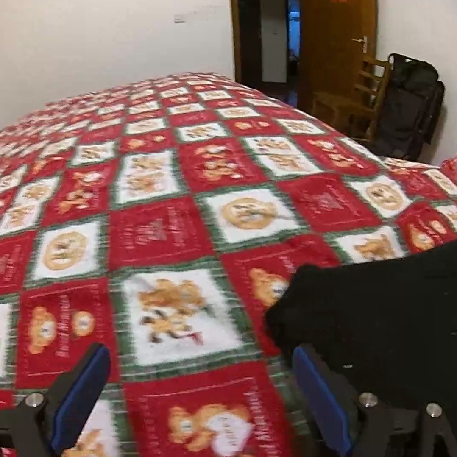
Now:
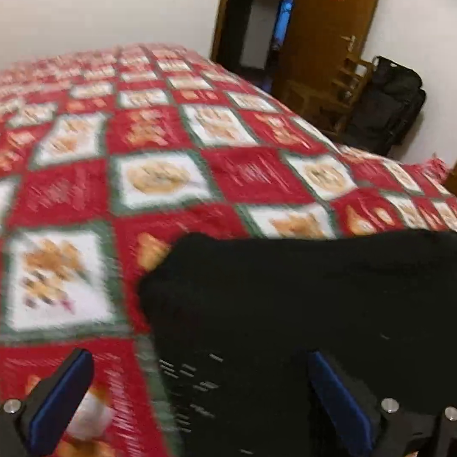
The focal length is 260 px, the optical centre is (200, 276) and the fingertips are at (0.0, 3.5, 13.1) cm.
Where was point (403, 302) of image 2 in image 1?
out of view
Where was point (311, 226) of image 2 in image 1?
[385, 246]
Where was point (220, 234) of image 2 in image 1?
[319, 263]
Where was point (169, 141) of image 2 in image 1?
[245, 175]
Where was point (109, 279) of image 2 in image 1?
[232, 310]
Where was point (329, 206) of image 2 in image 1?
[394, 224]
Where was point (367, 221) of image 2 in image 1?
[425, 234]
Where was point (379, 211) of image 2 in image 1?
[433, 223]
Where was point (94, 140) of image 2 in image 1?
[171, 177]
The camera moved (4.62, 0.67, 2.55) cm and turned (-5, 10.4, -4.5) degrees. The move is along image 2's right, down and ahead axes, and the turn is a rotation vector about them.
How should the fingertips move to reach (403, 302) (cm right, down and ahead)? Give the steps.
Same point in image 1: out of view, so can't triangulate
Depth ≈ 13.7 cm
Right of the camera ≈ 13.9 cm
Down from the camera ≈ 1.8 cm
From the fingertips = (right, down, depth) - fingertips = (13.9, 1.8, 13.7) - (0.0, 3.5, 13.1) = (13.9, -1.7, 0.6) cm
Would the fingertips close on that exact spot? no
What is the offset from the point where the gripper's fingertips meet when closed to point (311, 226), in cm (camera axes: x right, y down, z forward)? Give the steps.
Same point in image 1: (385, 246)
Lens distortion: too large to triangulate
Depth ≈ 20.0 cm
Right of the camera ≈ 9.3 cm
Down from the camera ≈ -4.2 cm
From the fingertips = (right, down, depth) - fingertips = (9.3, -4.2, 20.0) - (0.0, 3.5, 13.1) = (9.3, -7.7, 6.9) cm
Would the fingertips close on that exact spot? no
